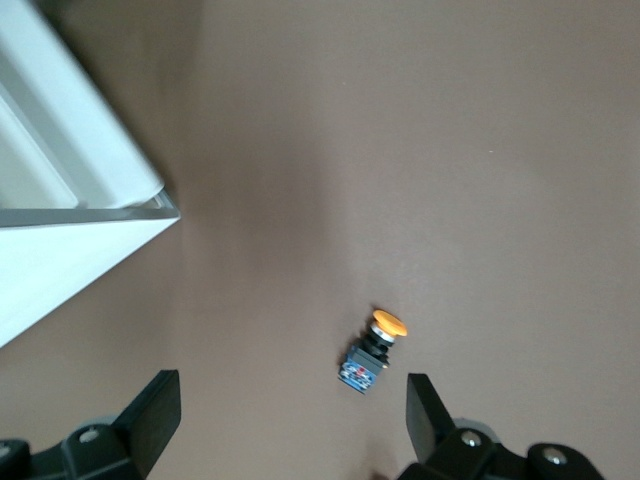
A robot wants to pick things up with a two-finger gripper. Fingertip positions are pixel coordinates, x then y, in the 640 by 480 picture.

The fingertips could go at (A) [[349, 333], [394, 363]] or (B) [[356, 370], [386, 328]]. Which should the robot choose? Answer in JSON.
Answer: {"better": "A", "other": "too_narrow"}

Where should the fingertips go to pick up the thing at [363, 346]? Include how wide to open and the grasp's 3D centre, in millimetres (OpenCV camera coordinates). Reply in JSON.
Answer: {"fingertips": [[347, 332], [396, 362]], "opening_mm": 61, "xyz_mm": [53, 113, 410]}

